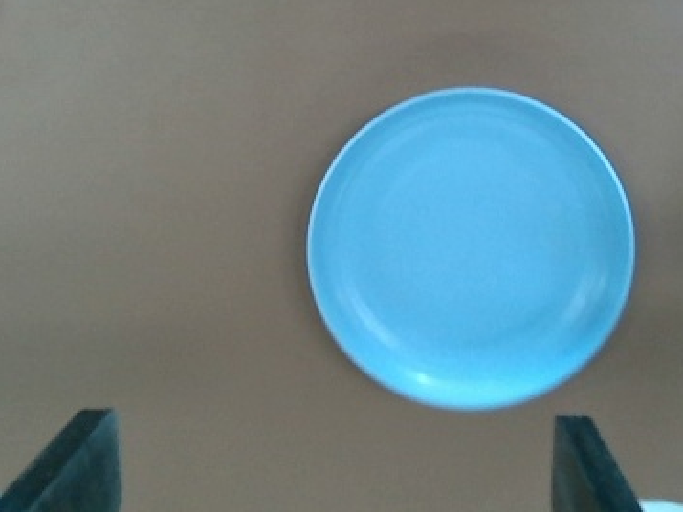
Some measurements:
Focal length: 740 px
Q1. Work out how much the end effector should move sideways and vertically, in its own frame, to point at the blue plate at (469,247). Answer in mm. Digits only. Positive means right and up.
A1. 64, -30

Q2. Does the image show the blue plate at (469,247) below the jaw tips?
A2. no

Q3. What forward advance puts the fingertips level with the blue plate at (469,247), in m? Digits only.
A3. 0.308

